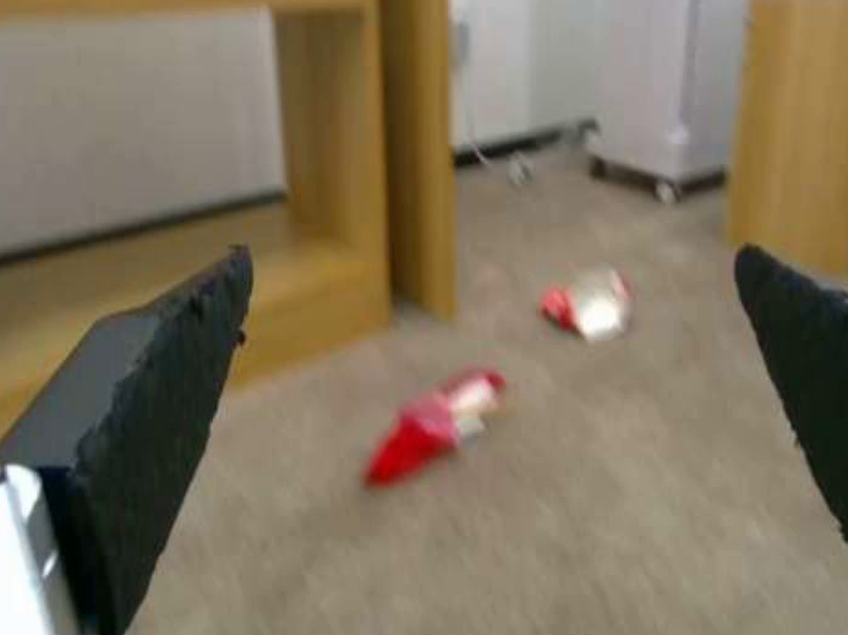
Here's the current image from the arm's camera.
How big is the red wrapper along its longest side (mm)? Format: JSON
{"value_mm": 224}
